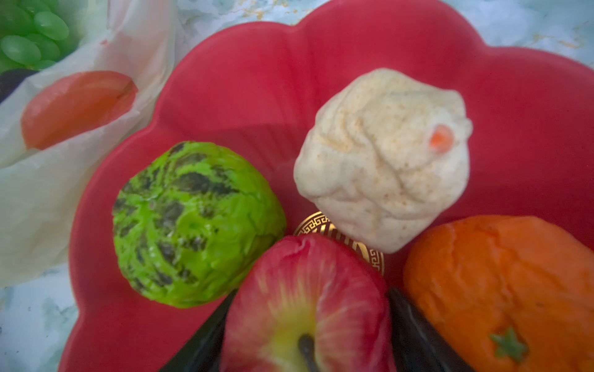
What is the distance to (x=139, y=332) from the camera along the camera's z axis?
0.103 meters

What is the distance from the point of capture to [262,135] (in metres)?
0.135

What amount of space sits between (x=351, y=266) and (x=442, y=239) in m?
0.039

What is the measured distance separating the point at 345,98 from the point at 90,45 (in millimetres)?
133

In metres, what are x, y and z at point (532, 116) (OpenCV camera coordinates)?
(0.096, -0.027, 0.090)

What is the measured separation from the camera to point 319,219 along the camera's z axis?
0.132 meters

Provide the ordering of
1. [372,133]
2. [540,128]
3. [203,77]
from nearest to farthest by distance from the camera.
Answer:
[372,133]
[540,128]
[203,77]

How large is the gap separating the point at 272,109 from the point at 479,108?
0.358ft

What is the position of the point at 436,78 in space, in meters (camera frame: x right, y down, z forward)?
(0.061, -0.048, 0.104)

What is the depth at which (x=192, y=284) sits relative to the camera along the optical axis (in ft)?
0.245

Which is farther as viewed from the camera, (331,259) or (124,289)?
(124,289)

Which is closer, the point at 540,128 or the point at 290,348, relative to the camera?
the point at 290,348

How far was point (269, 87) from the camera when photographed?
0.121 meters

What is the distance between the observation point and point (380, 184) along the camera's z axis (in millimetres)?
63

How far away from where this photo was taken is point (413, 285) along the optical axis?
8.4 centimetres

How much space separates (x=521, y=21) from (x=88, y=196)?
0.277 m

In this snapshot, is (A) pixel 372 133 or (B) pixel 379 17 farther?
(B) pixel 379 17

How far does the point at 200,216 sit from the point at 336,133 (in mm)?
55

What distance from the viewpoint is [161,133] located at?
0.111 meters

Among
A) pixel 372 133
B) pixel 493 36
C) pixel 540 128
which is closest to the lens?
pixel 372 133

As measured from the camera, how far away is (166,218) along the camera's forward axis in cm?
7.3

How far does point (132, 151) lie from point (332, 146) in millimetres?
106

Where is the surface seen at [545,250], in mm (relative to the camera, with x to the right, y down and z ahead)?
(76, 22, 68)
